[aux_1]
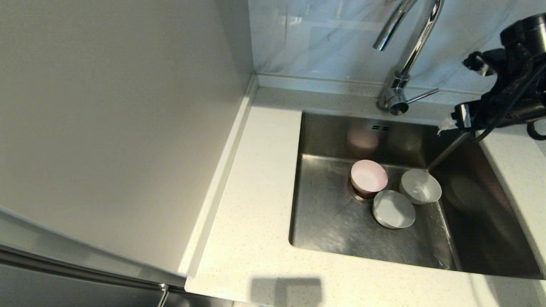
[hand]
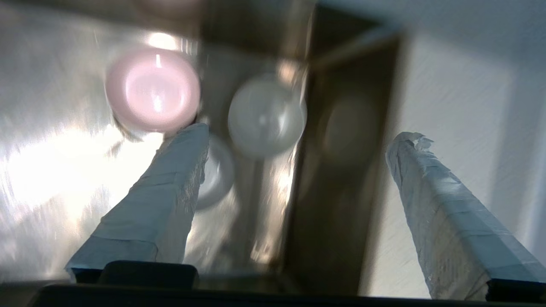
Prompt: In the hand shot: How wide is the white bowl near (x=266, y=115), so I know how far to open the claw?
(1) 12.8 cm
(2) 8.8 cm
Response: 1

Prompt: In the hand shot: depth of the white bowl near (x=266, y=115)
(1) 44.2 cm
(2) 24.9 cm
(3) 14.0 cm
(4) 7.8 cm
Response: 1

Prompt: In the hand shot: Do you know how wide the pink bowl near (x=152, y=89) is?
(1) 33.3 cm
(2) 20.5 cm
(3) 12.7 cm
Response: 3

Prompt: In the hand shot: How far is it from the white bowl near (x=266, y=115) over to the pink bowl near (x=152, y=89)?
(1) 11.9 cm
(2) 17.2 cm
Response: 2

